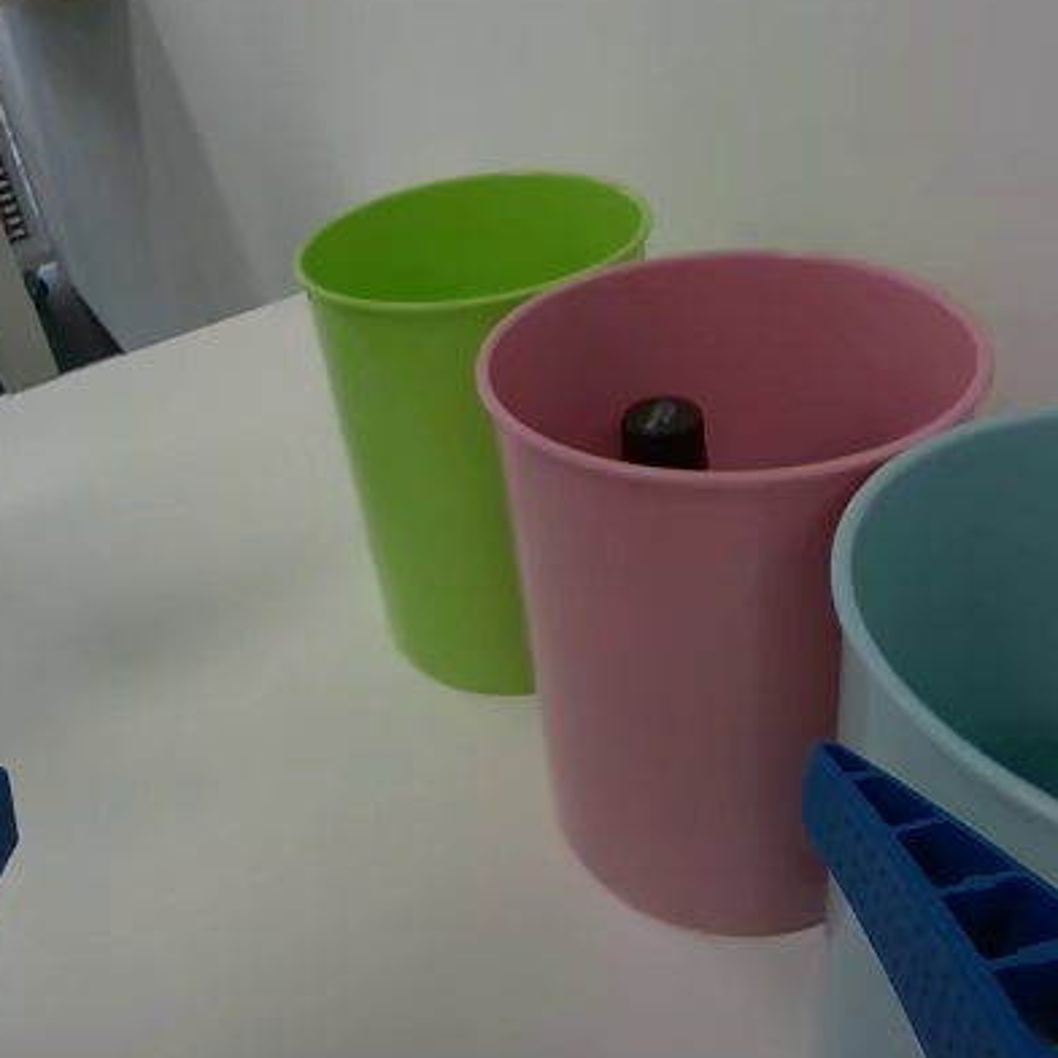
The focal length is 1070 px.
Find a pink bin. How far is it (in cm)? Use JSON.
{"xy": [697, 694], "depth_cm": 35.8}
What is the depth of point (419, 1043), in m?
0.413
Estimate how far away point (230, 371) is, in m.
0.983
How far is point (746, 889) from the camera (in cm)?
40.8
